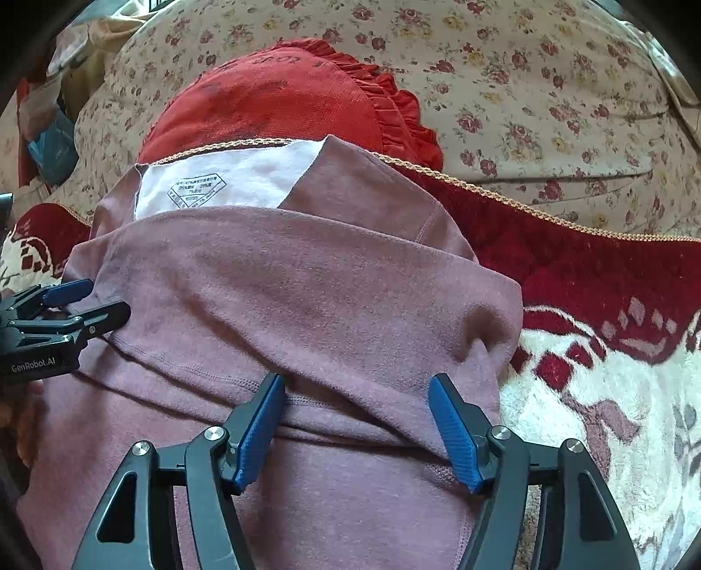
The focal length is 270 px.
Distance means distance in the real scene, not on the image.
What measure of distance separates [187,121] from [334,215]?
8.22 inches

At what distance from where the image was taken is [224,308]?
0.13 metres

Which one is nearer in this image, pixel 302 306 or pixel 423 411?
pixel 423 411

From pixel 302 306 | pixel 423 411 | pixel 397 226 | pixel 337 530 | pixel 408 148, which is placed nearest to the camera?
pixel 337 530

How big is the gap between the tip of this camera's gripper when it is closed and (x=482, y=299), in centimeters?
7.9

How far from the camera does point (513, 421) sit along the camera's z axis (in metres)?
0.11

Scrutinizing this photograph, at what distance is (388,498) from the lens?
0.08 m

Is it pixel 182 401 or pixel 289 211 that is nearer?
pixel 182 401

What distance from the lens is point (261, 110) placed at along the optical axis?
0.575 feet

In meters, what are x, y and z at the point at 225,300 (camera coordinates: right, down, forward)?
(-0.069, -0.005, 0.136)

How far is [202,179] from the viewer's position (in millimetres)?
156

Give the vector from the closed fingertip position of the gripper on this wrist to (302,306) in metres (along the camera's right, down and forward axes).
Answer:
(-0.027, -0.038, 0.008)

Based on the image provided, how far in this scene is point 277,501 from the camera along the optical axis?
0.09m

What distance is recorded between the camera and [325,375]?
0.12 m

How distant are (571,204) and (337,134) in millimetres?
268

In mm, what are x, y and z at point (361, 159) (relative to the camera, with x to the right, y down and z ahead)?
(6, -98, 156)

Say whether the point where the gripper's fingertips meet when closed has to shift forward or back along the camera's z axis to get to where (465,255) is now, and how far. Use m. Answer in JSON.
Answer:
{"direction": "forward", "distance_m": 0.037}

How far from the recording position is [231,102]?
17.6 cm

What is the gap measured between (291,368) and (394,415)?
5.0 cm

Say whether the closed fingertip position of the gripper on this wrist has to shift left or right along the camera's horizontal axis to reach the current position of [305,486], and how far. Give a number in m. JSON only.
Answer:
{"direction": "left", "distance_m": 0.020}

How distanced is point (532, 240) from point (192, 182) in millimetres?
273

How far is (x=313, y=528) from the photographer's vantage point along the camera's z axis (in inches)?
3.03

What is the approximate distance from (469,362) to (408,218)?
0.311ft

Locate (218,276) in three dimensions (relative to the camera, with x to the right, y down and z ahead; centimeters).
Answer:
(-7.6, -1.9, 13.9)

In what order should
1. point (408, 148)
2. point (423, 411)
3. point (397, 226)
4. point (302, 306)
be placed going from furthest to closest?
point (408, 148) > point (397, 226) > point (302, 306) > point (423, 411)

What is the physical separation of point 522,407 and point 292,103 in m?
0.27

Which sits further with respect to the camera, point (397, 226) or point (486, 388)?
point (397, 226)
